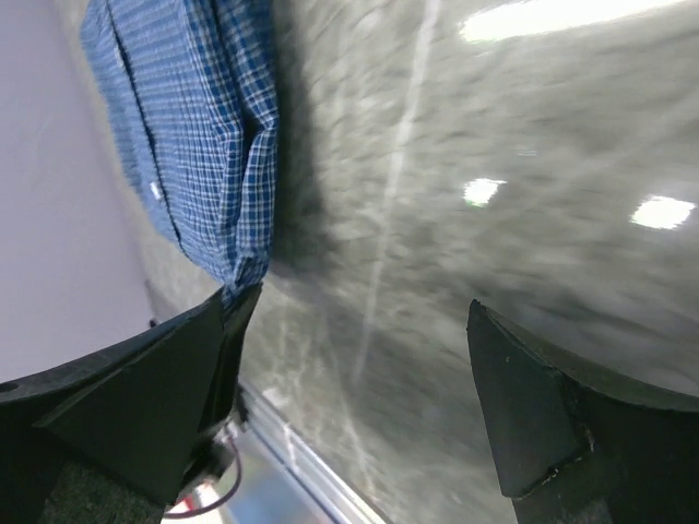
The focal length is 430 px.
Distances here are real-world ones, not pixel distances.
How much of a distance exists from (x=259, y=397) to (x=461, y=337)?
0.321m

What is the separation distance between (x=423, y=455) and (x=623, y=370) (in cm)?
13.4

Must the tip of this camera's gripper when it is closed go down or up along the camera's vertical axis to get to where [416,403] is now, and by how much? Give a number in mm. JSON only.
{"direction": "down", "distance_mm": 55}

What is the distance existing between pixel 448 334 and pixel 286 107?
13.9 centimetres

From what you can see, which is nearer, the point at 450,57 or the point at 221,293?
the point at 450,57

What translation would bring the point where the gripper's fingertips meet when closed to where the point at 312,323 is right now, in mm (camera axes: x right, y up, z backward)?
(-25, -24, -133)

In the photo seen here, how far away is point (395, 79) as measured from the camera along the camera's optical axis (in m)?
0.157

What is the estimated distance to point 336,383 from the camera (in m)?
0.284

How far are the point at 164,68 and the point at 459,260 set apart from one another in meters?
0.186

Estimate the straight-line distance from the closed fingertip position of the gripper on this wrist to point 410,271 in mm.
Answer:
49

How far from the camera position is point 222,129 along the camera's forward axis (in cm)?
20.1

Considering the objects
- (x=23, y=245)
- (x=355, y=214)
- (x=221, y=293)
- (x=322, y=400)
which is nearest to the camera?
(x=355, y=214)

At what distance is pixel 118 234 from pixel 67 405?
2.420ft

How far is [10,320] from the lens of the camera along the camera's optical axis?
2.131 feet

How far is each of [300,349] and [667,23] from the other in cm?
27.2

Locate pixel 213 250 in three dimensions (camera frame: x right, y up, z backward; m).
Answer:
(-0.088, 0.006, -0.261)

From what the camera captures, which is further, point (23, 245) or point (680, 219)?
point (23, 245)

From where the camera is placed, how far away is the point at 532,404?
0.302 feet

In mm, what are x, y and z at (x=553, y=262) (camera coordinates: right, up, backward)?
(60, -1, -132)

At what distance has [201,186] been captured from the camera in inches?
9.49

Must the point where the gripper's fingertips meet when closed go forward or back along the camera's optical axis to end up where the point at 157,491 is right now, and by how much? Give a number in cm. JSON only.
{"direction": "back", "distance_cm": 4.7}

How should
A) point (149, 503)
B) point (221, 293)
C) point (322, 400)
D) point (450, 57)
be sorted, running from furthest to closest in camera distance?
1. point (322, 400)
2. point (221, 293)
3. point (450, 57)
4. point (149, 503)

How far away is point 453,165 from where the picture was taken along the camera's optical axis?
150mm

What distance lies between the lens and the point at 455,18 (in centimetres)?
13.0

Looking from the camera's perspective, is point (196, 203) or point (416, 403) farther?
point (196, 203)

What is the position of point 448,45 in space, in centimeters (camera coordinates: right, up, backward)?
(2.9, 6.8, -13.5)

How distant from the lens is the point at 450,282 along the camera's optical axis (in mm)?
170
